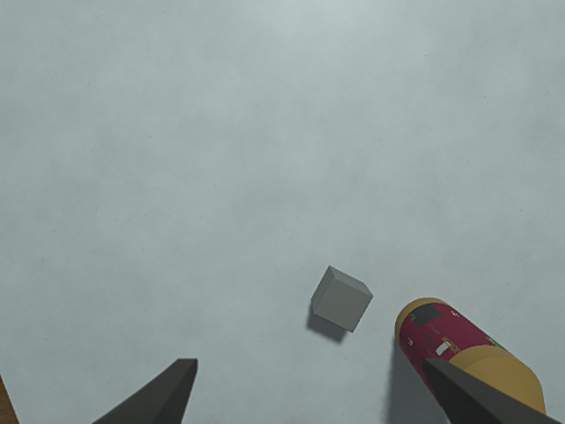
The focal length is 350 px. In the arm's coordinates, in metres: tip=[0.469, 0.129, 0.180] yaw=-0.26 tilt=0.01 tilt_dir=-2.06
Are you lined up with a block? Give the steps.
Block: at (341, 299)
Where the gripper would land: (289, 232)
Gap right in the image ≈ 0.046 m
Gap up in the image ≈ -0.055 m
Image right, in the arm's axes = (cos(yaw), sin(yaw)) = (cos(-0.26), sin(-0.26)) = (0.966, -0.257)
Image up, in the arm's axes = (-sin(yaw), cos(yaw)) = (0.257, 0.966)
Move = gap right × image right + gap up × image up = 0.046 × (0.966, -0.257) + (-0.055) × (0.257, 0.966) = (0.030, -0.065) m
Goal = tip + move = (0.469, 0.129) + (0.030, -0.065) = (0.499, 0.064) m
Distance to move = √(0.030² + (-0.065)²) = 0.072 m
Lined up (within 0.02 m)? 0.072 ≥ 0.02, so no
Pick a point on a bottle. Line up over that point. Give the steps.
Bottle: at (464, 348)
Where the gripper would land: (289, 232)
Gap right in the image ≈ 0.129 m
Gap up in the image ≈ -0.071 m
Image right, in the arm's axes = (cos(yaw), sin(yaw)) = (cos(-0.26), sin(-0.26)) = (0.966, -0.257)
Image up, in the arm's axes = (-sin(yaw), cos(yaw)) = (0.257, 0.966)
Move = gap right × image right + gap up × image up = 0.129 × (0.966, -0.257) + (-0.071) × (0.257, 0.966) = (0.106, -0.102) m
Goal = tip + move = (0.469, 0.129) + (0.106, -0.102) = (0.575, 0.027) m
Distance to move = √(0.106² + (-0.102)²) = 0.147 m
Lined up to begin with (within 0.02 m)? 0.147 ≥ 0.02, so no
